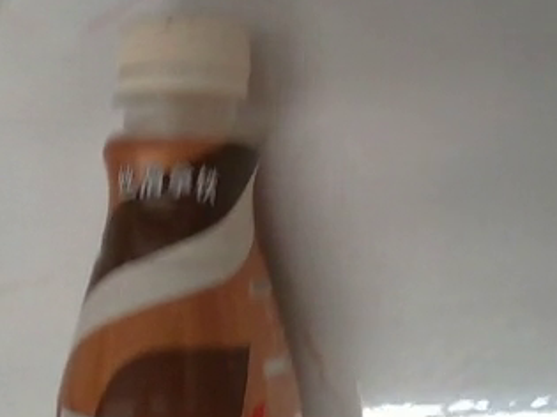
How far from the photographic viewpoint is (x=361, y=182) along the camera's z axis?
17.2 centimetres

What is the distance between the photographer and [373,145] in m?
0.169

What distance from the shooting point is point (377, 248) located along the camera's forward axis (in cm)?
17.3

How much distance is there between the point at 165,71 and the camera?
0.156 meters

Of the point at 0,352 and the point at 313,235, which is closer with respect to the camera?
the point at 313,235

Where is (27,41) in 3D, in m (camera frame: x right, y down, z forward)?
(-0.074, -0.049, 0.201)

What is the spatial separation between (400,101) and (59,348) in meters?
0.128

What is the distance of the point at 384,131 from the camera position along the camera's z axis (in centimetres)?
16.8

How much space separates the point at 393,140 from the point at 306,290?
45 mm

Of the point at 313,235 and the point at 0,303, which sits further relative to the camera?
the point at 0,303

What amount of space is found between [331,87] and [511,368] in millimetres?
80

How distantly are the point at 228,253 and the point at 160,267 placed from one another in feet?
0.052

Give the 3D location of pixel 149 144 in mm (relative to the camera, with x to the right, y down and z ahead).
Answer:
(-29, -14, 154)

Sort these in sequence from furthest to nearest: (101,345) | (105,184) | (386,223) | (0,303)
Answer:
(0,303)
(105,184)
(386,223)
(101,345)

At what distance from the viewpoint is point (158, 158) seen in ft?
0.501

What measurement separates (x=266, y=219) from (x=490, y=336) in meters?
0.062

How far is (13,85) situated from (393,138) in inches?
4.55

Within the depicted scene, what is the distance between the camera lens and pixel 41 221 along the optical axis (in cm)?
20.9

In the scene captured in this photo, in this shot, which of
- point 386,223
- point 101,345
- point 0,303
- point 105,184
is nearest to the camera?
point 101,345

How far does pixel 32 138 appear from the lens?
0.676 ft

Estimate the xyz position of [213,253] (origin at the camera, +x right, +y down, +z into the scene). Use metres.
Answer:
(-0.014, 0.010, 0.154)

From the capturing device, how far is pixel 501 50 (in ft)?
0.511

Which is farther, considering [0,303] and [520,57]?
[0,303]
